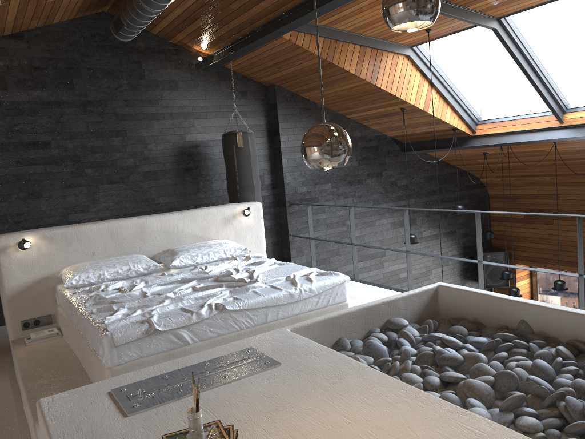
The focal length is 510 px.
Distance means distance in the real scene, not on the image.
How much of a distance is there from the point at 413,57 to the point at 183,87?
3.06 m

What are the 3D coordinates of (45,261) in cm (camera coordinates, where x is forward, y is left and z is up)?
(449, 219, -38)

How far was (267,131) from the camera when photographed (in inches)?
291

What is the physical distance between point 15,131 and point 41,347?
271 centimetres

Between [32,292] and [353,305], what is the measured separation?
3.01 metres

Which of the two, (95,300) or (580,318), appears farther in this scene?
(95,300)

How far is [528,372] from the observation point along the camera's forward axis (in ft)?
7.98

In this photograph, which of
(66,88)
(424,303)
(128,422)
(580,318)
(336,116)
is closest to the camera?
(128,422)

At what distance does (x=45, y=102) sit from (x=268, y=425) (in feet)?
17.0

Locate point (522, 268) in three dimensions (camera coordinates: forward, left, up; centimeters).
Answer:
(438, -199, -43)

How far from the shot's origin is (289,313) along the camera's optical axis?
140 inches

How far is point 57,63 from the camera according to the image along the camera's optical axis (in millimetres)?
5801

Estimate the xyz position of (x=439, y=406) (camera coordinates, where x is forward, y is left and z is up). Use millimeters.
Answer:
(1859, -540, -690)

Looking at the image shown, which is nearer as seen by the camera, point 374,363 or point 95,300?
point 374,363

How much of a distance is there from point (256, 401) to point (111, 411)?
0.59m

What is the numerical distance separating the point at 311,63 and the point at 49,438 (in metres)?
5.22

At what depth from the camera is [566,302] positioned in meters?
9.35

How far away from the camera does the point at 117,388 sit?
2254mm

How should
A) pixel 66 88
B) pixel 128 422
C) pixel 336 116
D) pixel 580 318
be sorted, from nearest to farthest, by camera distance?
pixel 128 422, pixel 580 318, pixel 66 88, pixel 336 116

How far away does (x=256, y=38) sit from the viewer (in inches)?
222

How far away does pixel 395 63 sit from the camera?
6.55 meters

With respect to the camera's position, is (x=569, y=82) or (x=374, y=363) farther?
(x=569, y=82)

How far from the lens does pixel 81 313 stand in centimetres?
349
